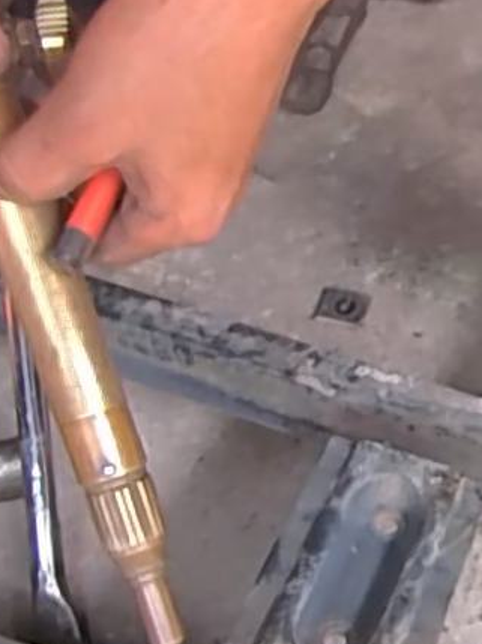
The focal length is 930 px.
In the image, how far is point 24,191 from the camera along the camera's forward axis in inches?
12.36

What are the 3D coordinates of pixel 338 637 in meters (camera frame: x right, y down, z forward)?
(0.047, 0.153, 0.446)

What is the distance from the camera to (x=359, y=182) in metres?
0.779

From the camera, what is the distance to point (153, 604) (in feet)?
1.171

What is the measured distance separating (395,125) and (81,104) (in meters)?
0.570

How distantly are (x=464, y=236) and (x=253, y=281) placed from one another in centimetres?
17.0

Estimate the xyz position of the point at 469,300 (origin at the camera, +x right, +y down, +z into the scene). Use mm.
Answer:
(171, -16, 687)

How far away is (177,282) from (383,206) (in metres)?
0.178

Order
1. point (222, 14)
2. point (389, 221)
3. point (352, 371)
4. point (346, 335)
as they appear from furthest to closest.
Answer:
point (389, 221) > point (346, 335) > point (352, 371) > point (222, 14)

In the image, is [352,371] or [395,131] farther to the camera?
[395,131]

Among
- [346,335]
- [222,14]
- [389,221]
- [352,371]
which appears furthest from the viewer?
[389,221]

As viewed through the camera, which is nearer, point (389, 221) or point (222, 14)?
point (222, 14)

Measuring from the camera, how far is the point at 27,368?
0.591m

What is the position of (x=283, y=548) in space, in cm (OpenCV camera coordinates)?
(2.2, 11.5, 47.1)

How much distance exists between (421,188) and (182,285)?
8.41 inches

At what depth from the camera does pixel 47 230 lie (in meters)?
0.348

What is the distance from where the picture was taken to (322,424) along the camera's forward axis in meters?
0.560

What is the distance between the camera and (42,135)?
11.66 inches

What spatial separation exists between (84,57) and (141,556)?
181 mm

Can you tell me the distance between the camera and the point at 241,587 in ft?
1.888

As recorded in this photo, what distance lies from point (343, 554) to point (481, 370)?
22.9 cm

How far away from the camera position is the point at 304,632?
44.2cm

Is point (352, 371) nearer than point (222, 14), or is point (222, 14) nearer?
point (222, 14)
